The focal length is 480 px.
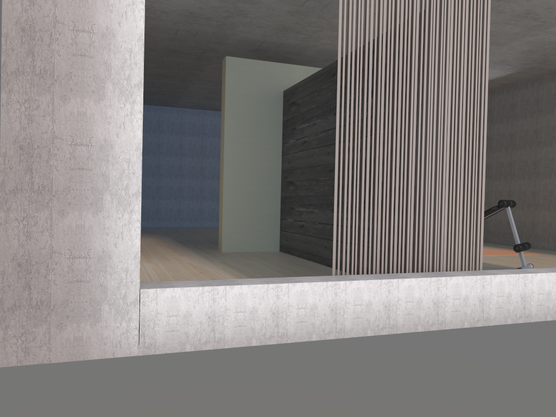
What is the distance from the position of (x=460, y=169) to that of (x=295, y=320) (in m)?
1.51

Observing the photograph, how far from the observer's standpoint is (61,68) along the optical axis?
2.09 metres

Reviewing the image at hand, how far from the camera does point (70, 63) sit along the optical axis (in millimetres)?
2107

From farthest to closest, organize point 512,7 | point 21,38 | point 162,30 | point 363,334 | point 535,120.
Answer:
point 535,120
point 162,30
point 512,7
point 363,334
point 21,38

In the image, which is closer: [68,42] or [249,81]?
[68,42]

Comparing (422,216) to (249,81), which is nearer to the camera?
(422,216)

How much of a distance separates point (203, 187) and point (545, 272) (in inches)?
355

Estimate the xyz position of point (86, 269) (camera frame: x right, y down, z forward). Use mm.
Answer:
(-855, 273, 2150)

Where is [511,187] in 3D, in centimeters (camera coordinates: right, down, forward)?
(397, -36, 819)

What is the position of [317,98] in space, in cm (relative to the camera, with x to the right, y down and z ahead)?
(44, -123, 540)

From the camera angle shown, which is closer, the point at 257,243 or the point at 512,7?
the point at 512,7

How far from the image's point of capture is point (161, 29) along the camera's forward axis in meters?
5.94

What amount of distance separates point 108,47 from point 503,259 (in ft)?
18.1

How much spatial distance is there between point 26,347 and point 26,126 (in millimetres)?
952

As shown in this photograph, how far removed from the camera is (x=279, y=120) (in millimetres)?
6428

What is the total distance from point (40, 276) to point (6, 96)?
778 millimetres

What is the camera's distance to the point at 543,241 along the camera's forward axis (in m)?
7.58

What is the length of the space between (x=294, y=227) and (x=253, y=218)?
64 centimetres

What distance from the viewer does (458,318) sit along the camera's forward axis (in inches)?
113

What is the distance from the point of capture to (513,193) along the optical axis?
8.15 meters

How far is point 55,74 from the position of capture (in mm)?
2087

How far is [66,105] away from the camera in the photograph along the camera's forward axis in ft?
6.91

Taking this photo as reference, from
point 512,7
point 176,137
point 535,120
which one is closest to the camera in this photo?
point 512,7
